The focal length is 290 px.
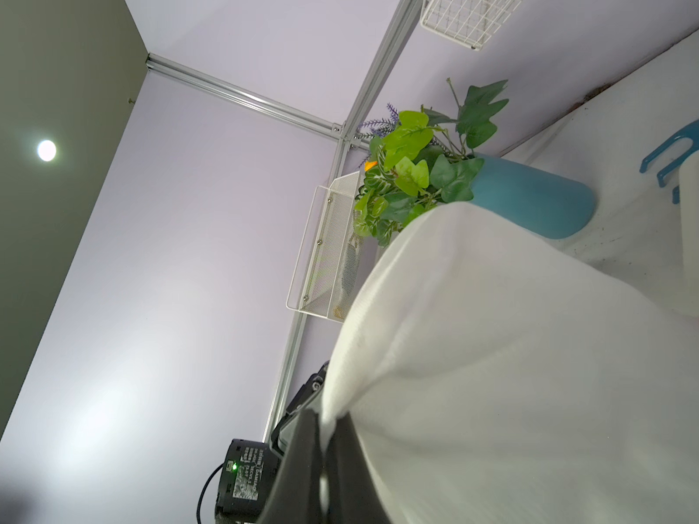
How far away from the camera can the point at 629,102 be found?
1.690 feet

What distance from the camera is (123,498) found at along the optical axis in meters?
0.593

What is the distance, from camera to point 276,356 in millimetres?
720

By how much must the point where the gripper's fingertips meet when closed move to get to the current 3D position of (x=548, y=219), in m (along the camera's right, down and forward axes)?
(0.337, -0.116, 0.430)

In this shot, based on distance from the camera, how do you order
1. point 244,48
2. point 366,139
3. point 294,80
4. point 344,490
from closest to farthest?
point 344,490 < point 244,48 < point 294,80 < point 366,139

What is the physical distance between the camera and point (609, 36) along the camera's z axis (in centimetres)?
48.1

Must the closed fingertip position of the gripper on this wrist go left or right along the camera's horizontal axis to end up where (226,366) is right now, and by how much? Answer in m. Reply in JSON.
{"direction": "left", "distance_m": 0.290}

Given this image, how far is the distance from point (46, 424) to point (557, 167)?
1159 mm

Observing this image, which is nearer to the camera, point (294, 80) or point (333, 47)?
point (333, 47)

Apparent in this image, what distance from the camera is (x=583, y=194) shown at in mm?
522

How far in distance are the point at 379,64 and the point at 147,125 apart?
585 mm

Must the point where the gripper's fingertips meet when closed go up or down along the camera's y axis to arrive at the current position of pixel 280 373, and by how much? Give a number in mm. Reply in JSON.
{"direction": "down", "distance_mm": 203}

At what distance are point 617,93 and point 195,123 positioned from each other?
879mm

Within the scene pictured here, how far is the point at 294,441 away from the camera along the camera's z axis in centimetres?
7.7

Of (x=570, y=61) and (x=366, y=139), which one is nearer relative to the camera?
(x=570, y=61)

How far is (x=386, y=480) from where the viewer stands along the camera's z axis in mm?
110

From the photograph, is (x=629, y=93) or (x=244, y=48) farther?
(x=244, y=48)

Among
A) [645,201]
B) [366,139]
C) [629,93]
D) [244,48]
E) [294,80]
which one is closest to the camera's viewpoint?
[645,201]

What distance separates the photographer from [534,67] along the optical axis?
0.550 metres

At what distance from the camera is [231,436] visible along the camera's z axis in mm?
671

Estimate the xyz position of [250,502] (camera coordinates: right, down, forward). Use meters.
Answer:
(-0.084, 0.188, 0.242)

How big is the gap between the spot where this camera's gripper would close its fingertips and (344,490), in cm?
3.2

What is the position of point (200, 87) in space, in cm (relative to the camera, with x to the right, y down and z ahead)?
(-39.8, -43.4, 73.6)

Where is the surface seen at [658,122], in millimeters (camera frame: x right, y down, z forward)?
(446, -190, 471)

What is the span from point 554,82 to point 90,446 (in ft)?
3.766

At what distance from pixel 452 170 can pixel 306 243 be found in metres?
0.466

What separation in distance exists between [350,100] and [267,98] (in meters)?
0.233
